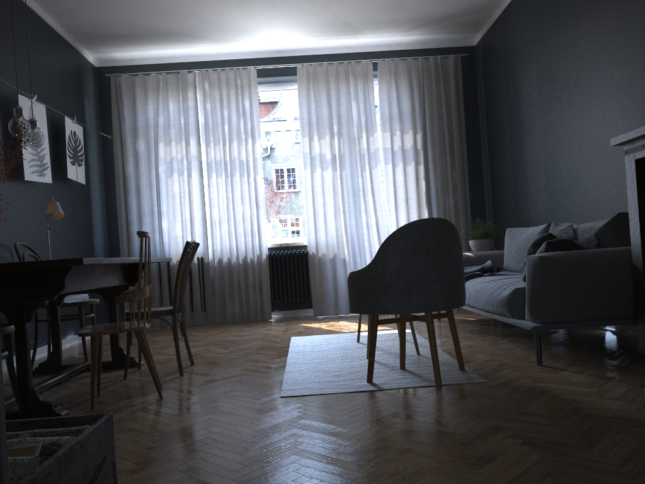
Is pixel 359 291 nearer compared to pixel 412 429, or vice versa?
pixel 412 429

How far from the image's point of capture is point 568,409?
7.16 feet

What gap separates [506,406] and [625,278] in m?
1.15

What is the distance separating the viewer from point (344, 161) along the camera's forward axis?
6132 mm

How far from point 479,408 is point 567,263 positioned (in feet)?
3.47

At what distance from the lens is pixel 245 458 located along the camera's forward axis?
1879 millimetres

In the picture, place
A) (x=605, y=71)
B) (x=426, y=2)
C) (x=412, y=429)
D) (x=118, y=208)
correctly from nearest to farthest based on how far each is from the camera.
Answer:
(x=412, y=429), (x=605, y=71), (x=426, y=2), (x=118, y=208)

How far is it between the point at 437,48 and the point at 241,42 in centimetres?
222

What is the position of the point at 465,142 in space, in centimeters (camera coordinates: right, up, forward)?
(160, 120, 622)

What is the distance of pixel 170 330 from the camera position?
5784 millimetres

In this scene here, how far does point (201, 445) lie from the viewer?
2041 millimetres

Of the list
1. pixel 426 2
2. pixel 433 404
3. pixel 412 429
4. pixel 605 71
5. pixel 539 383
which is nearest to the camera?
pixel 412 429

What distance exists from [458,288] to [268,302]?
3.55 meters

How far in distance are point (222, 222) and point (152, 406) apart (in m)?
3.58

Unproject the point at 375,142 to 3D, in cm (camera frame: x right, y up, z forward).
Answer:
(59, 119, 616)

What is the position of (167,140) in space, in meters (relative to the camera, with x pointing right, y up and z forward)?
(-1.69, 1.21, 6.09)

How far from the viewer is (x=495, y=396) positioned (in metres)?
2.43

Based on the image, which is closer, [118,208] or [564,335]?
[564,335]

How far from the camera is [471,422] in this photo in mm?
2099

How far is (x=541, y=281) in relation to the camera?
9.63 ft

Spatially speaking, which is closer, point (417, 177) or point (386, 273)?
point (386, 273)

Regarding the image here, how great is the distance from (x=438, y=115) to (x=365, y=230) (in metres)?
1.49

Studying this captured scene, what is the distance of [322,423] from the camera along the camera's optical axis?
2.22 meters
